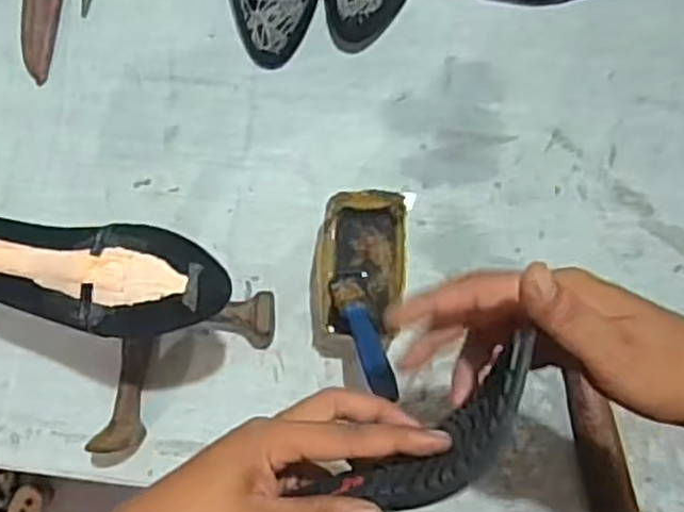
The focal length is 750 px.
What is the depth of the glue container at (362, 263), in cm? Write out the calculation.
Endpoints: (351, 191), (348, 334)
Real span ≈ 12.4 cm
Span in pixels = √((351 − 348)² + (334 − 191)²) = 143 px
Depth = focal length × real span / span in pixels = 750 × 12.4 / 143 = 65.0 cm
